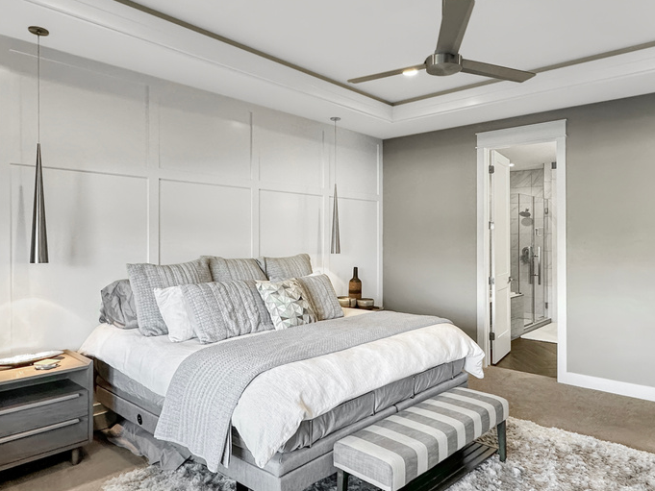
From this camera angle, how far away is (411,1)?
9.02 ft

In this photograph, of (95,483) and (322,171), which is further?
(322,171)

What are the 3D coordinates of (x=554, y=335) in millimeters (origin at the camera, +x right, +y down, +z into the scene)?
(3110, 1235, 6320)

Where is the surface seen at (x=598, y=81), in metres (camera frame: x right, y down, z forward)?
(2.10, -1.27, 3.56)

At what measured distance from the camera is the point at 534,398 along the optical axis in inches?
154

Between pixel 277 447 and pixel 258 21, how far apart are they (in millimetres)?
2543

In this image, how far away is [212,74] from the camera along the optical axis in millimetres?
3523

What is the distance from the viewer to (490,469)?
2.67 metres

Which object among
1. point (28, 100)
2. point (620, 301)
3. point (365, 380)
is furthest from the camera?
point (620, 301)

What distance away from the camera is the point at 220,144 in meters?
4.07

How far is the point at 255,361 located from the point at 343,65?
8.39 ft

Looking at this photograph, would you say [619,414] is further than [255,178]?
No

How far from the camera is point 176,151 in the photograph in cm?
378

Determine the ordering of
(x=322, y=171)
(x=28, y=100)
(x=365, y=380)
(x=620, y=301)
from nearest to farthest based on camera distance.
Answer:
1. (x=365, y=380)
2. (x=28, y=100)
3. (x=620, y=301)
4. (x=322, y=171)

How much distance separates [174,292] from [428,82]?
109 inches

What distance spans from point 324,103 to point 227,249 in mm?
1553

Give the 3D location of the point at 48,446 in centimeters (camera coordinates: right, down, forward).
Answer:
(-157, 114, 275)

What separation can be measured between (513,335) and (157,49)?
5378 millimetres

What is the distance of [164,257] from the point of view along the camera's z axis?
12.2 ft

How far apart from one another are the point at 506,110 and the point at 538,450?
2955mm

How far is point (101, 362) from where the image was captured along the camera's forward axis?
3.23 metres

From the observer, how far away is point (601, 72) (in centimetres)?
353

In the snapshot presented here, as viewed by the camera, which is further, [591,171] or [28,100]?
[591,171]
